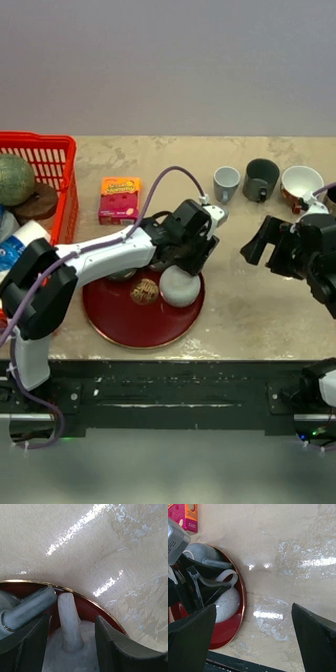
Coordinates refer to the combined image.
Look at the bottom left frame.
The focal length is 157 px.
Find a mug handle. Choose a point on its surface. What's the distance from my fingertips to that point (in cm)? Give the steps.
Where the fingertips would meet: at (71, 617), depth ≈ 14.8 cm
Mug handle: at (68, 615), depth ≈ 13.9 cm
Ahead = object depth − fingertip depth = 13.9 − 14.8 = -0.9 cm
Right of the fingertips ≈ -0.2 cm
Down from the fingertips ≈ -0.4 cm
Distance = √(ahead² + right² + down²) = √((-0.9)² + (-0.2)² + (-0.4)²) = 1.0 cm
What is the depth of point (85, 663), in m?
0.128
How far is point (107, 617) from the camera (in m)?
0.188
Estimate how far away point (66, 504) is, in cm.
17.9
